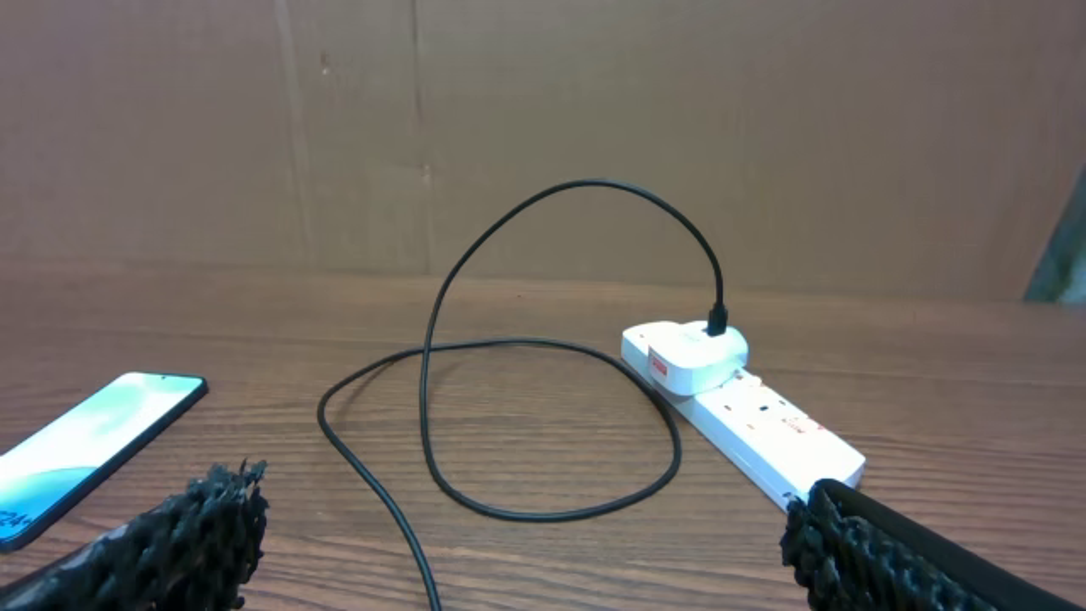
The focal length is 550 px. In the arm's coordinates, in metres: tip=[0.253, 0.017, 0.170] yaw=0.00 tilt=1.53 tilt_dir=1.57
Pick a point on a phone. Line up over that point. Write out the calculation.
Phone: pixel (65, 459)
Going straight down, the gripper lands: below the picture
Gap right in the picture ~ -0.303 m
Gap up in the picture ~ 0.198 m
Picture right, in the arm's axes = (cos(yaw), sin(yaw)) = (cos(0.00), sin(0.00)) = (1.000, 0.000)
Picture up, in the arm's axes = (-sin(yaw), cos(yaw)) = (0.000, 1.000)
Move = gap right * picture right + gap up * picture up = -0.303 * (1.000, 0.000) + 0.198 * (0.000, 1.000) = (-0.303, 0.198) m
New position = tip + move = (0.253, 0.017) + (-0.303, 0.198) = (-0.050, 0.215) m
Length of the move = sqrt((-0.303)**2 + 0.198**2) = 0.362 m
Lined up before the move (within 0.02 m)? 0.362 >= 0.02, so no
